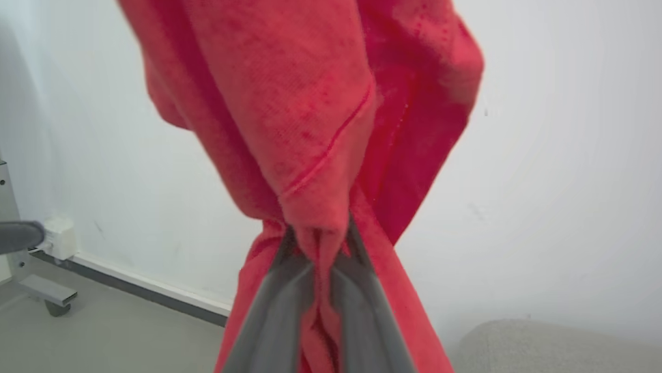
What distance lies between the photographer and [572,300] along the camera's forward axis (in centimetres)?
55.4

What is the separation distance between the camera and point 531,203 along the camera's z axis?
533 mm

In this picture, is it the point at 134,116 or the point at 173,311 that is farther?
the point at 173,311

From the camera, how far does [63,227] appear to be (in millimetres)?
909

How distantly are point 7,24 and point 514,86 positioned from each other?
1170mm

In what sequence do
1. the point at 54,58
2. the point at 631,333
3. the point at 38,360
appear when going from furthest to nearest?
1. the point at 54,58
2. the point at 38,360
3. the point at 631,333

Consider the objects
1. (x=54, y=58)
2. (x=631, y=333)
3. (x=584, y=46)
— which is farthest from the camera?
(x=54, y=58)

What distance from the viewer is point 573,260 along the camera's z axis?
536 mm

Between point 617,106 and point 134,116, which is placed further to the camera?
point 134,116

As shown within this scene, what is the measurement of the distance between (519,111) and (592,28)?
0.14 metres

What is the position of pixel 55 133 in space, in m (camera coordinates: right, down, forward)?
(-0.727, -0.140, 0.845)

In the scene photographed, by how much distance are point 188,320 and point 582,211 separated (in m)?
0.90

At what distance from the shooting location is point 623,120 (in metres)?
0.46

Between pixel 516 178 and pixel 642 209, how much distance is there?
0.604 feet

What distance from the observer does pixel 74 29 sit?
2.395 ft

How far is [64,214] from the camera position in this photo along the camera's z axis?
3.043 ft

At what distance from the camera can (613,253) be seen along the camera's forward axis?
513mm

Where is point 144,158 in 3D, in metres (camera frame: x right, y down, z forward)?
(-0.440, -0.065, 0.769)

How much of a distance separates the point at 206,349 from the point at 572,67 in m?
0.91

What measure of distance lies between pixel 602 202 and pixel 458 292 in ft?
0.90

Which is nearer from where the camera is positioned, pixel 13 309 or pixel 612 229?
pixel 612 229

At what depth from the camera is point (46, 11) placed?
743 millimetres

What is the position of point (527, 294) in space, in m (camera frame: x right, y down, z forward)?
(0.344, 0.190, 0.577)
